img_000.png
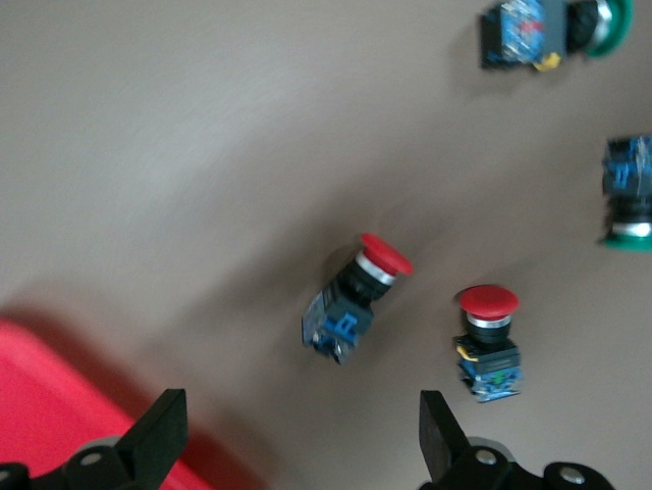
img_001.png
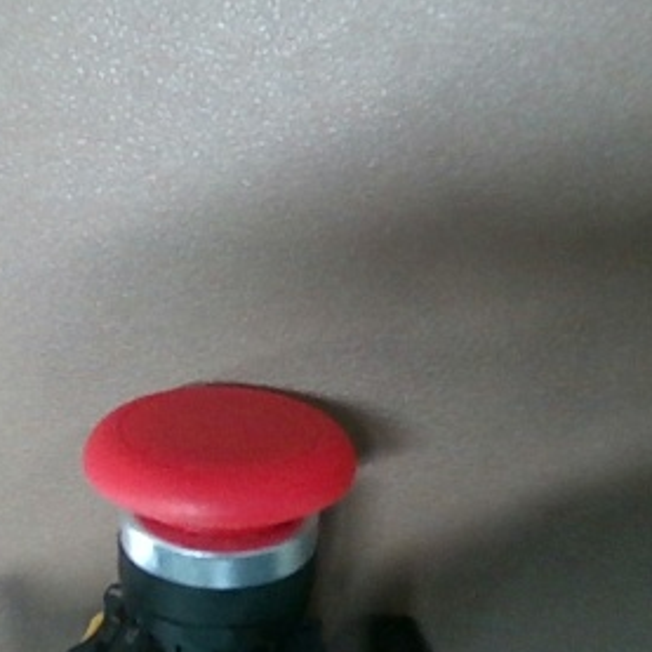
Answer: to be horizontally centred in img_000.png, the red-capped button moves left.
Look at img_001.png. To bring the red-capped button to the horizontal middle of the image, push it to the right.
